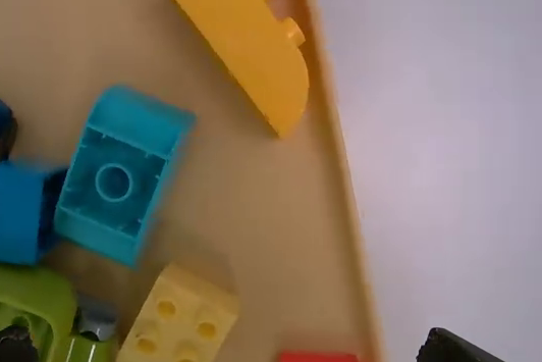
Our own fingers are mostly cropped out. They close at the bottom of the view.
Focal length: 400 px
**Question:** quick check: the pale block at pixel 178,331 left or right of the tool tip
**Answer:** Left, that's it.

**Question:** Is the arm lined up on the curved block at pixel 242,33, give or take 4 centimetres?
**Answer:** No

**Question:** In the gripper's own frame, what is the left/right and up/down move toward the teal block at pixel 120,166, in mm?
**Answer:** The sideways and vertical offset from the gripper's axis to the teal block at pixel 120,166 is 36 millimetres left and 25 millimetres up.

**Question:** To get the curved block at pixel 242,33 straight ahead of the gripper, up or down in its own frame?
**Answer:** In the gripper's own frame, pointing straight at the curved block at pixel 242,33 requires the gripper to move up.

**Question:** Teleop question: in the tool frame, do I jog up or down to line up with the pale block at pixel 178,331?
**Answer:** In the end effector's frame, the vertical direction toward the pale block at pixel 178,331 is down.

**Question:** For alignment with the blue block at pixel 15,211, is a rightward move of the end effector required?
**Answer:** No

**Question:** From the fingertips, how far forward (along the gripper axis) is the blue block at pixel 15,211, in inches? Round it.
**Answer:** Around 2 inches forward.

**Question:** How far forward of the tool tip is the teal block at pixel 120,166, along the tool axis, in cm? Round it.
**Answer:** Looks like 6 centimetres.

